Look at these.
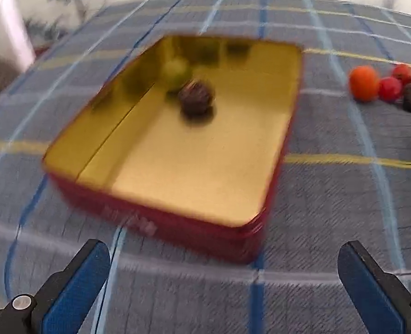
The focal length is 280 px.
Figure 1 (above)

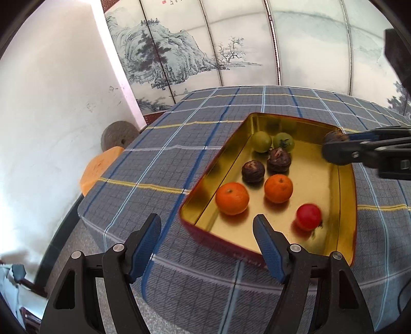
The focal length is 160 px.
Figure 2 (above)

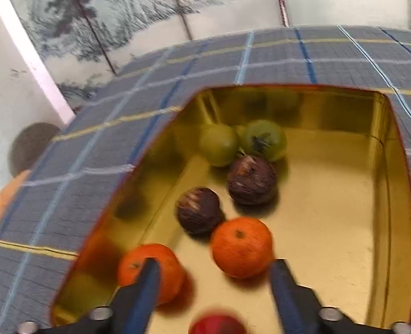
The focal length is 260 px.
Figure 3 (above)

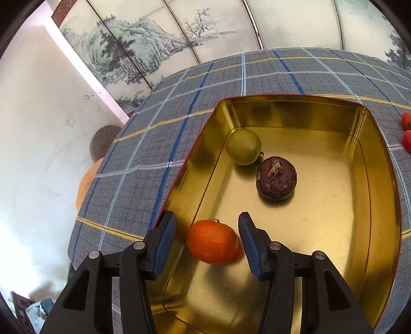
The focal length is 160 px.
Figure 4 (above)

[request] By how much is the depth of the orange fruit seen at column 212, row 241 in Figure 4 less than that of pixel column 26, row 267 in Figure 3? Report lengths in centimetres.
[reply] 10.4
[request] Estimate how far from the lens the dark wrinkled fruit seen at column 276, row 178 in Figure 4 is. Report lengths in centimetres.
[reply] 12.2
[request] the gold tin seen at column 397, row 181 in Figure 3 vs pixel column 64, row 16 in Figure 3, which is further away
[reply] pixel column 64, row 16 in Figure 3
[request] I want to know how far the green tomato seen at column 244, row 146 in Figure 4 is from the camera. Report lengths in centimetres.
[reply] 14.6
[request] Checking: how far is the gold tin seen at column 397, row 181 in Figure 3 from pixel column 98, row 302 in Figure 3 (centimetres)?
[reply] 21.6
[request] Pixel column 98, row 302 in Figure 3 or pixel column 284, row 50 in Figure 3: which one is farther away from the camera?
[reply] pixel column 284, row 50 in Figure 3
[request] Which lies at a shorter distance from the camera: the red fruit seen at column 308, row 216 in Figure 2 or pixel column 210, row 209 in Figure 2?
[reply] red fruit seen at column 308, row 216 in Figure 2
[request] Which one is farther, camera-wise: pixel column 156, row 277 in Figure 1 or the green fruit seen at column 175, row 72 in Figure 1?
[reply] green fruit seen at column 175, row 72 in Figure 1
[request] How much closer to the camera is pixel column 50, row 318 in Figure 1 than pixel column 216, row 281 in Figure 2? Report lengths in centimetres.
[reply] 7.6
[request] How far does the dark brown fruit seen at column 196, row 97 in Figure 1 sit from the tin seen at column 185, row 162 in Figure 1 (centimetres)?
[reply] 7.3
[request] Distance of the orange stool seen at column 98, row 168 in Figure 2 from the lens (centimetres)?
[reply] 71.7
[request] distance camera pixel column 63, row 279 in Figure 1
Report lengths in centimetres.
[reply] 7.7
